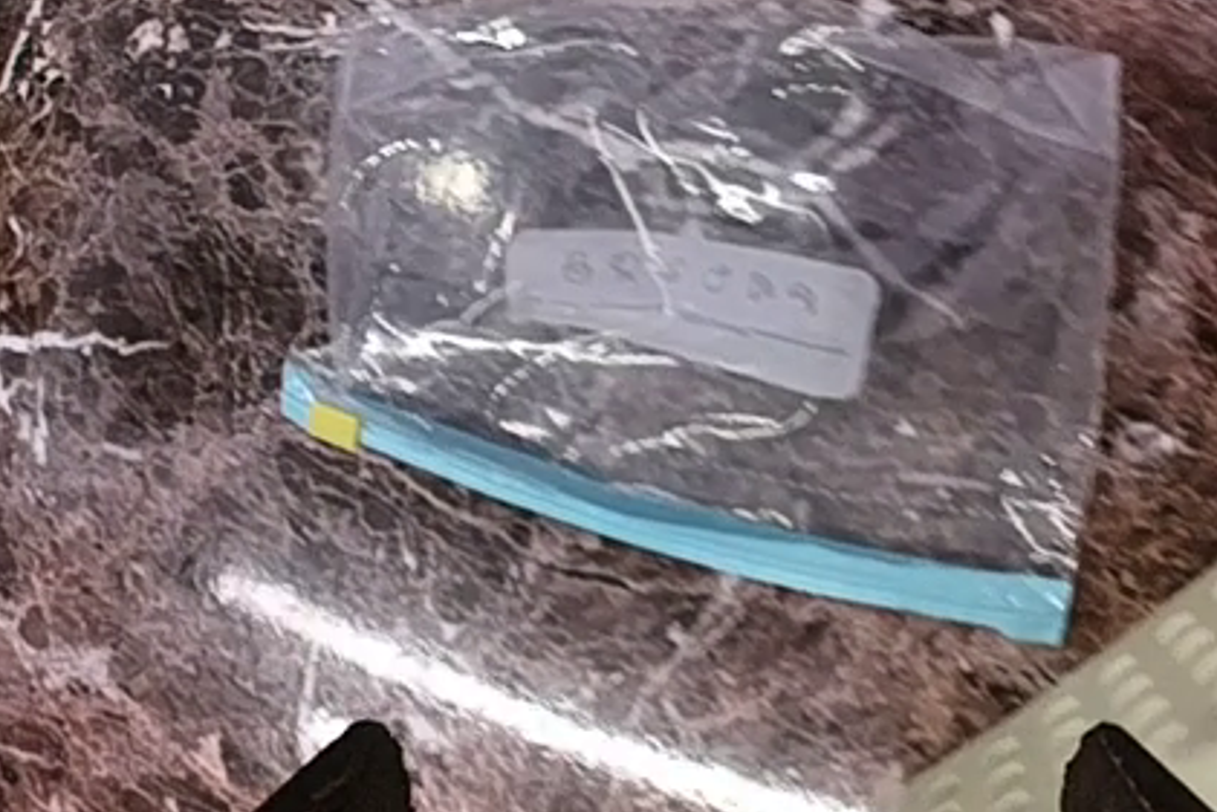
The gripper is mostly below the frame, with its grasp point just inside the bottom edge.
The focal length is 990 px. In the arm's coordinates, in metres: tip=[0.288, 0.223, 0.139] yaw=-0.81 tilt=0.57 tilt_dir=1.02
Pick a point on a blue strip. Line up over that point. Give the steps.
Blue strip: pixel (1021, 605)
Going straight down, the gripper lands at: (829, 572)
Offset right in the image ~ 0.043 m
Offset up in the image ~ -0.008 m
Image right, in the arm's axes = (cos(yaw), sin(yaw)) = (cos(-0.81), sin(-0.81)) = (0.689, -0.724)
Image up, in the arm's axes = (-sin(yaw), cos(yaw)) = (0.724, 0.689)
Move = offset right * image right + offset up * image up = 0.043 * (0.689, -0.724) + (-0.008) * (0.724, 0.689) = (0.024, -0.037) m
New position = tip + move = (0.288, 0.223) + (0.024, -0.037) = (0.312, 0.186) m
Length of the move = sqrt(0.024**2 + (-0.037)**2) = 0.044 m
Lined up already (within 0.02 m)? 0.044 >= 0.02, so no
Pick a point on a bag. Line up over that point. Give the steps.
Bag: pixel (724, 281)
Going straight down, the gripper lands at: (829, 572)
Offset right in the image ~ -0.022 m
Offset up in the image ~ 0.065 m
Image right, in the arm's axes = (cos(yaw), sin(yaw)) = (cos(-0.81), sin(-0.81)) = (0.689, -0.724)
Image up, in the arm's axes = (-sin(yaw), cos(yaw)) = (0.724, 0.689)
Move = offset right * image right + offset up * image up = -0.022 * (0.689, -0.724) + 0.065 * (0.724, 0.689) = (0.032, 0.061) m
New position = tip + move = (0.288, 0.223) + (0.032, 0.061) = (0.320, 0.284) m
Length of the move = sqrt(0.032**2 + 0.061**2) = 0.069 m
Lined up already (within 0.02 m)? 0.069 >= 0.02, so no
